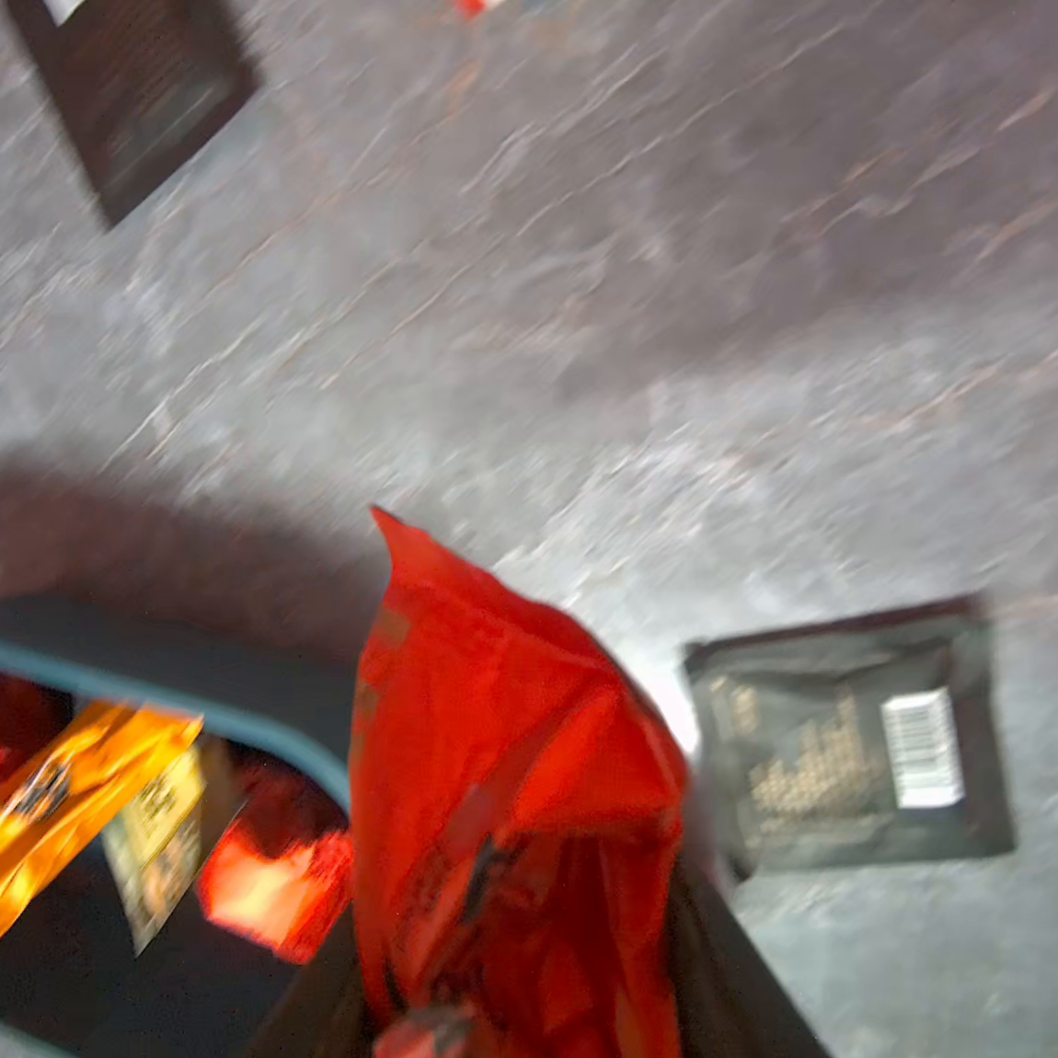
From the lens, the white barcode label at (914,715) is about 19 cm away.
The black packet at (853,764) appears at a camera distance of 20 cm.
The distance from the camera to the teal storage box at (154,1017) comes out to 26 cm.
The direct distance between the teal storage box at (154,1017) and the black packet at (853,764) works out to 30 cm.
